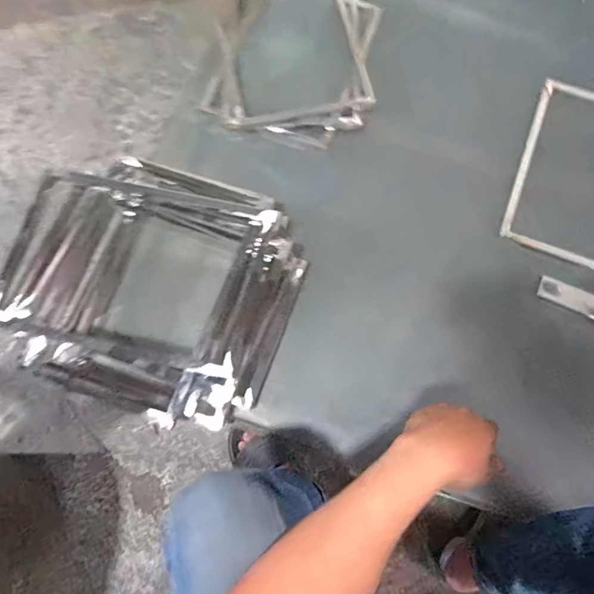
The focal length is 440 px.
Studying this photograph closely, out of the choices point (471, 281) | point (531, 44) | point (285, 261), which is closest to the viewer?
point (285, 261)

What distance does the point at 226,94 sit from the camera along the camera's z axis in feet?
2.748

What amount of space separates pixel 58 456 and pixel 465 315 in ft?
2.654

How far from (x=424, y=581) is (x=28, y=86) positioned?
1.439 m

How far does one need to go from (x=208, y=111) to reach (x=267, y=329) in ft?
1.478

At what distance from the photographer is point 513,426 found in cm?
73.4

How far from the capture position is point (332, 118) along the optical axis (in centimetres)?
81.9

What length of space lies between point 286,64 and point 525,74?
2.213 feet

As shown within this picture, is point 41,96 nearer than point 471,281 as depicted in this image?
No

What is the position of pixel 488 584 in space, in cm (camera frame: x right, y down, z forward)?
(29.4, 44.0, 65.2)

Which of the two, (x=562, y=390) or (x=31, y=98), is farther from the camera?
(x=31, y=98)

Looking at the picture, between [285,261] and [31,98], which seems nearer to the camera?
[285,261]

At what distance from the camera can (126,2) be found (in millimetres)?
1305

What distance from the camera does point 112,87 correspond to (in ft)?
3.813

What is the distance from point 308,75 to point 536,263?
540 millimetres

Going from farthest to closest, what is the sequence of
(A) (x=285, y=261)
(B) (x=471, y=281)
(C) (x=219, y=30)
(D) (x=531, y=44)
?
(D) (x=531, y=44) → (C) (x=219, y=30) → (B) (x=471, y=281) → (A) (x=285, y=261)

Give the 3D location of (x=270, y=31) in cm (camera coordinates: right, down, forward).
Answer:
(-4.8, -50.5, 85.7)

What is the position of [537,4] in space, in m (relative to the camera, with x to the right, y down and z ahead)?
(0.560, -0.680, 1.010)

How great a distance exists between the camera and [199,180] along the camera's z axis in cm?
72.1

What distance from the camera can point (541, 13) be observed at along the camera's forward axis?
40.00 inches

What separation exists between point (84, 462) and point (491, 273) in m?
0.846

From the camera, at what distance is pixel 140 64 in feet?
3.845

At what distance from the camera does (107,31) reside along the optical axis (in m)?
1.211
